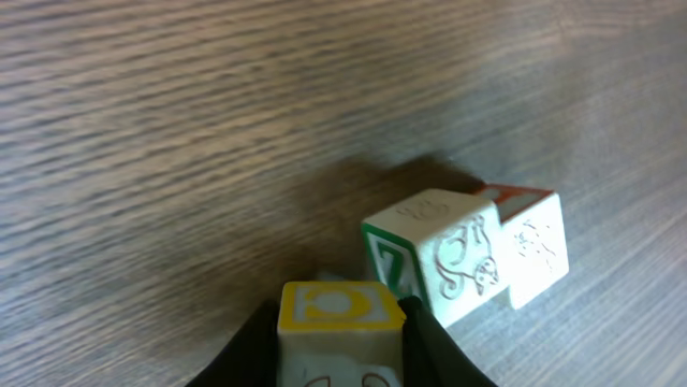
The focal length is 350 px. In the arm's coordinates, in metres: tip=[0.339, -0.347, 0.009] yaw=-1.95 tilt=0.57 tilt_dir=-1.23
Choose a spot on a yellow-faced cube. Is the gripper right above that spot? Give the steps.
Yellow-faced cube: pixel (339, 328)
Going straight down, the gripper lands at: (341, 318)
Gap right in the image: about -0.009 m
Gap up in the image: about 0.005 m (measured in the arm's xy plane; from this camera angle, the point appears below the landing spot)
Image right, in the arm's axes = (cos(yaw), sin(yaw)) = (cos(-1.95), sin(-1.95)) = (-0.370, -0.929)
Image up, in the arm's axes = (-sin(yaw), cos(yaw)) = (0.929, -0.370)
Move = gap right * image right + gap up * image up = -0.009 * (-0.370, -0.929) + 0.005 * (0.929, -0.370) = (0.008, 0.007) m
Goal = tip + move = (0.339, -0.347) + (0.008, 0.007) = (0.347, -0.340) m
Distance to move = sqrt(0.008^2 + 0.007^2) = 0.011 m
Lined up (within 0.02 m)? 0.011 < 0.02, so yes
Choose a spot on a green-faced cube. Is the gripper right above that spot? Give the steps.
Green-faced cube: pixel (433, 237)
Going straight down, the gripper lands at: (341, 318)
Gap right in the image: about 0.022 m
Gap up in the image: about 0.022 m
Image right, in the arm's axes = (cos(yaw), sin(yaw)) = (cos(-1.95), sin(-1.95)) = (-0.370, -0.929)
Image up, in the arm's axes = (-sin(yaw), cos(yaw)) = (0.929, -0.370)
Move = gap right * image right + gap up * image up = 0.022 * (-0.370, -0.929) + 0.022 * (0.929, -0.370) = (0.012, -0.029) m
Goal = tip + move = (0.339, -0.347) + (0.012, -0.029) = (0.351, -0.376) m
Distance to move = sqrt(0.012^2 + (-0.029)^2) = 0.031 m
Lined up (within 0.02 m)? 0.031 >= 0.02, so no
